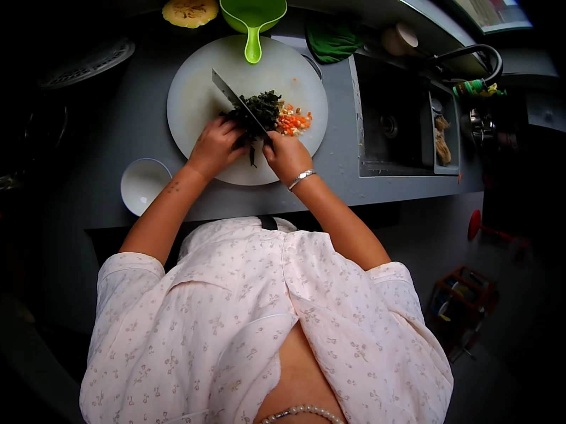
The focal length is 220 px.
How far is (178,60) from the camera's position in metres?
0.391

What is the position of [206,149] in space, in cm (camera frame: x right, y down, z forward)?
(-13.7, -11.5, 36.9)

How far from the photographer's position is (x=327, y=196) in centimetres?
36.1

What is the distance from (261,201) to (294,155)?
0.179 metres

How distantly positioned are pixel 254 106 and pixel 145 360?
18.08 inches

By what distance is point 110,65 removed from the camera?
228 millimetres

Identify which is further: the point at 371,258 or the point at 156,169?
the point at 156,169

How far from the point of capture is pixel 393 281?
28.4 cm

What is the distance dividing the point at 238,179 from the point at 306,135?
0.624 feet

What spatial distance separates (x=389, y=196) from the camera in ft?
2.068

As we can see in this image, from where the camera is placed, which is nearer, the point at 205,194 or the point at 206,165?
the point at 206,165

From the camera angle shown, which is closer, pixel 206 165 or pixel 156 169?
pixel 206 165

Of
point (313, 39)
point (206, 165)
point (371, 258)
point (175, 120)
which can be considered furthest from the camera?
point (313, 39)

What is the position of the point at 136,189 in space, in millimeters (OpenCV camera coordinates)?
(-310, -49, 387)

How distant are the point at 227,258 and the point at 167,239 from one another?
0.150m

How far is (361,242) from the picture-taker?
33.3cm

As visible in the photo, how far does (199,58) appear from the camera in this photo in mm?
381

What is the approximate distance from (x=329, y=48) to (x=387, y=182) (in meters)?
0.426

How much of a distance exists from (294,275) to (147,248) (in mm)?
218

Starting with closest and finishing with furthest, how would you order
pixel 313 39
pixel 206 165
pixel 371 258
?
pixel 371 258 → pixel 206 165 → pixel 313 39

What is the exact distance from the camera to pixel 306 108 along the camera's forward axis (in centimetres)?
47.7

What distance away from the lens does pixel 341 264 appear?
254 millimetres

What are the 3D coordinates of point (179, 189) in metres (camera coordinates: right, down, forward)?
(-0.176, -0.039, 0.343)
